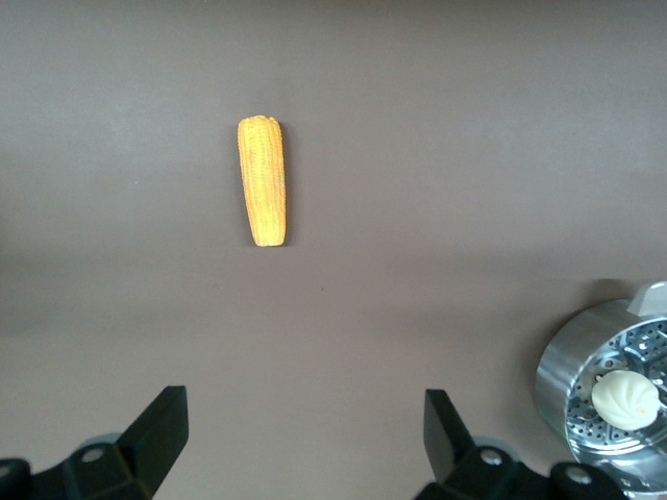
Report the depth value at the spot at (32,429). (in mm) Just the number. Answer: 576
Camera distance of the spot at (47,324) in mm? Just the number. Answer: 548
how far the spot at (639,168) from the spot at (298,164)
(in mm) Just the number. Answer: 440
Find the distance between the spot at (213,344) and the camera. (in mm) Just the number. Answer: 555
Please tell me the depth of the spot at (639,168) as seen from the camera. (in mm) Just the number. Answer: 517
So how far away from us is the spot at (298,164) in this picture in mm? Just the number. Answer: 512
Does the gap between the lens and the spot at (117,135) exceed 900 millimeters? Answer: no
